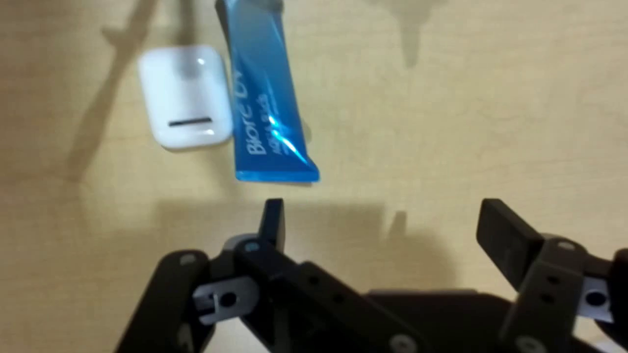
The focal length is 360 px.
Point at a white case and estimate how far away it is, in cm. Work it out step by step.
Pixel: (184, 98)
Endpoints: (177, 46), (194, 147)
Span in the image = sqrt((194 - 177)^2 + (147 - 46)^2) = 102 px
Physical span: about 5.3 cm
Depth = focal length * physical span / span in the image = 360 * 5.3 / 102 = 18.7 cm
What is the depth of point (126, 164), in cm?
21.1
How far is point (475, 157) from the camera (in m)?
0.26
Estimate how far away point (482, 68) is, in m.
0.24
